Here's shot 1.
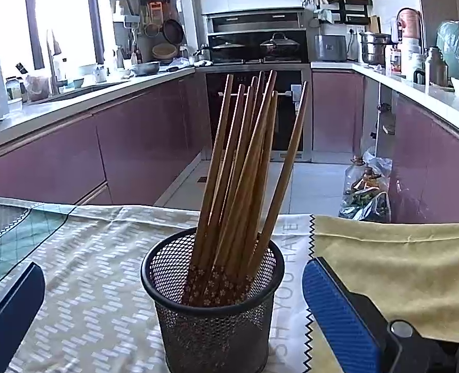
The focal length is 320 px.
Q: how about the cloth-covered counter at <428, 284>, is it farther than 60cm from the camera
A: Nope.
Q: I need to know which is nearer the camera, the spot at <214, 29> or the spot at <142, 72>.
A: The spot at <142, 72>.
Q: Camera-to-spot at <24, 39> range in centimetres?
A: Roughly 146cm.
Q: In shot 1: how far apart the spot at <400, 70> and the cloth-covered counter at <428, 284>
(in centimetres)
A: Roughly 170cm.
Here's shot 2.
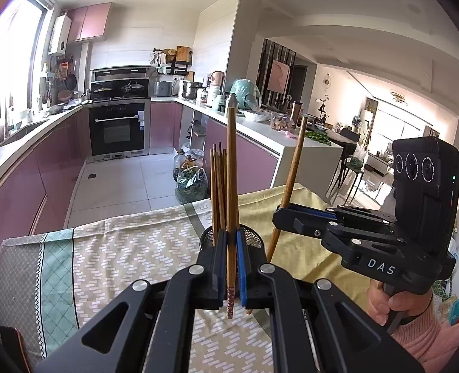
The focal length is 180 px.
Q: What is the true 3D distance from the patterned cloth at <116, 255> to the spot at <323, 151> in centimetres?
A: Roughly 103cm.
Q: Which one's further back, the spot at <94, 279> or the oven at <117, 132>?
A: The oven at <117, 132>.
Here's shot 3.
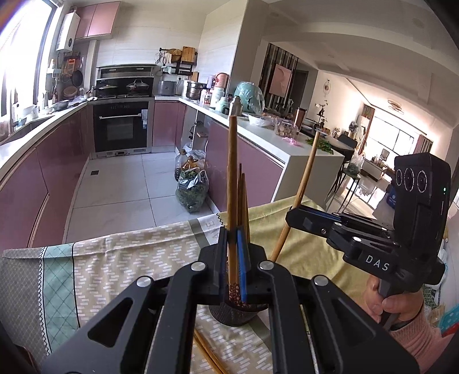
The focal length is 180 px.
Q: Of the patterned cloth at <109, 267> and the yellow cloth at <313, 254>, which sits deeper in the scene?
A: The yellow cloth.
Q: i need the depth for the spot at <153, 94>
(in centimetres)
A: Roughly 206cm.
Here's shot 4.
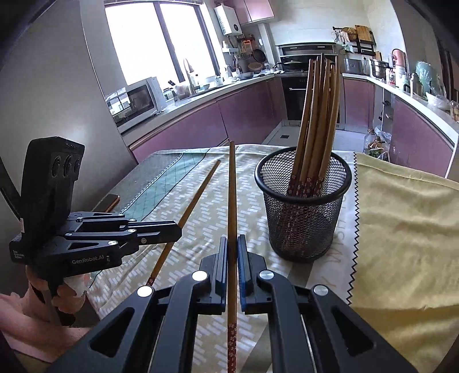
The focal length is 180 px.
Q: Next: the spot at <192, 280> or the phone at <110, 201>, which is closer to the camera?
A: The spot at <192, 280>.
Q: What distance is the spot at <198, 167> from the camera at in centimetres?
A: Roughly 41cm.
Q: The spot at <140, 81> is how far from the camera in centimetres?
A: Roughly 76cm.
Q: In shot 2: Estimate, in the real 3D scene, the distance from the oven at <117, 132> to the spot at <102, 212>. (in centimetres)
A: Roughly 118cm.
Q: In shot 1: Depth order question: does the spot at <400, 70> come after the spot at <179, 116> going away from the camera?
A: Nope.
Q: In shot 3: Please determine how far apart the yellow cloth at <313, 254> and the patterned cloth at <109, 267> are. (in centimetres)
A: Roughly 44cm.
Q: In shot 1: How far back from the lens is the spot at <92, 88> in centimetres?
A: Roughly 175cm.
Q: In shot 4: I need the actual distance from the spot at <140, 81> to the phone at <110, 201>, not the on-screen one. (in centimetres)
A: Roughly 80cm.
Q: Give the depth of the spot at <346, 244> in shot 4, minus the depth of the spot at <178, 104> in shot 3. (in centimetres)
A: -190cm.
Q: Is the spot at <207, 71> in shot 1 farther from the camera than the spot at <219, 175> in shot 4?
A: Yep.
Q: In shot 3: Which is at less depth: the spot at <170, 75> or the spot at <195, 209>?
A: The spot at <195, 209>.
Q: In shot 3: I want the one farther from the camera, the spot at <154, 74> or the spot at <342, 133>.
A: The spot at <342, 133>.
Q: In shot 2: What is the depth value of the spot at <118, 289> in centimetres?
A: Roughly 22cm.
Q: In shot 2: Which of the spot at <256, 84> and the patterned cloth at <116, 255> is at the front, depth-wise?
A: The patterned cloth at <116, 255>.
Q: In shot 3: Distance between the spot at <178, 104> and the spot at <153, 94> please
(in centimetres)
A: Roughly 45cm.
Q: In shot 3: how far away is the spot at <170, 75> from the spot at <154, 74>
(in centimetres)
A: Roughly 26cm.
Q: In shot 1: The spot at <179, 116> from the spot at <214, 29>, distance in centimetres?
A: Roughly 104cm.
